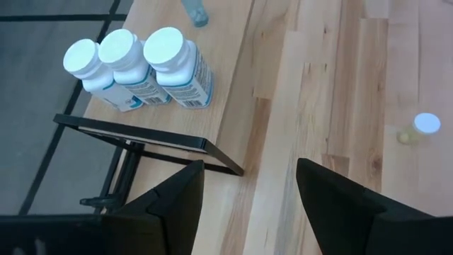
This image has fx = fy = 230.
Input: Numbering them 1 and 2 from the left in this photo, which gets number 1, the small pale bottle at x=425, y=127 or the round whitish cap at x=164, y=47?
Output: the round whitish cap
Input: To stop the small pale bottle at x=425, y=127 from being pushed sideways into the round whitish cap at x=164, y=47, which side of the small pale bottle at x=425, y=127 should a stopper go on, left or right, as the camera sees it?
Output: left
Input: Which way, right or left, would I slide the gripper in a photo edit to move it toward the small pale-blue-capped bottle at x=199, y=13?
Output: left
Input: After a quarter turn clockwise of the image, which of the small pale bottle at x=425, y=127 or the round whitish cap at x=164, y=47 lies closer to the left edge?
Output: the small pale bottle
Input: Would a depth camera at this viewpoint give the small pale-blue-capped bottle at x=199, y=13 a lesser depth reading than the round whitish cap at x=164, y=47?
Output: no
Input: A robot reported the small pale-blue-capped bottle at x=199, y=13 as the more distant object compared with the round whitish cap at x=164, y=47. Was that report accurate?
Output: yes
